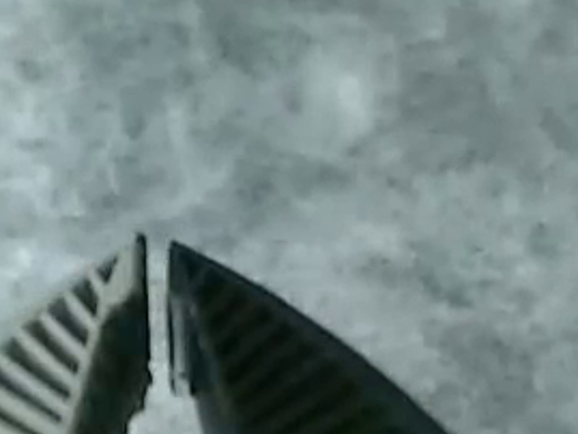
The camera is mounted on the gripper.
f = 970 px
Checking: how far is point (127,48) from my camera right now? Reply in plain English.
The distance from the camera to point (127,48) is 4.1 in.
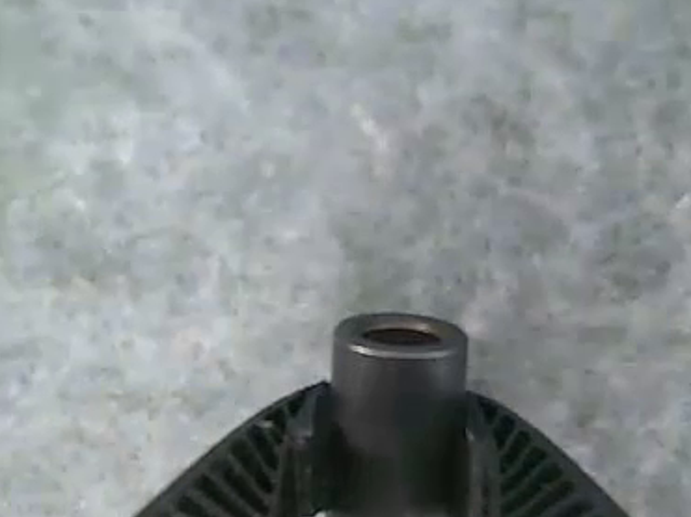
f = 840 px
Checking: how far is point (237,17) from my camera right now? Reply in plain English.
The distance from the camera to point (237,17) is 5.2 in.
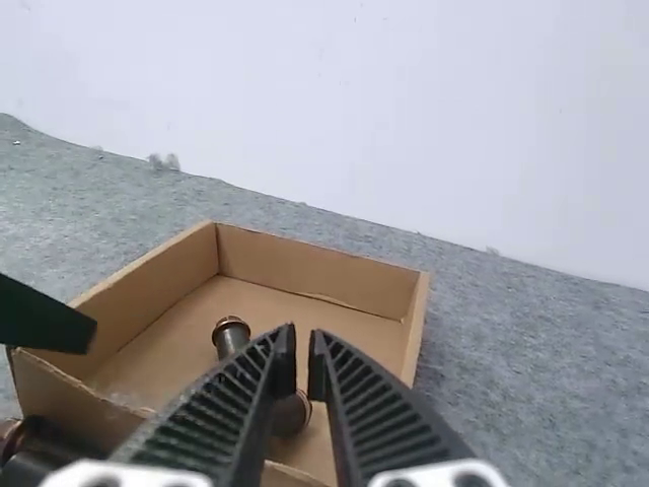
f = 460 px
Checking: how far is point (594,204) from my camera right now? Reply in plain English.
The distance from the camera to point (594,204) is 15.2 in.
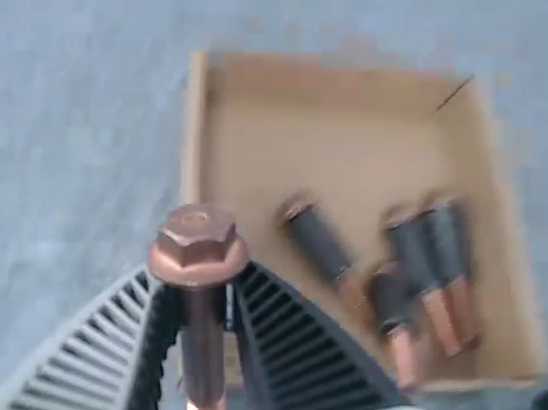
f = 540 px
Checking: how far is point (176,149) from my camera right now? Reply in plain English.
The distance from the camera to point (176,149) is 10.7 in.
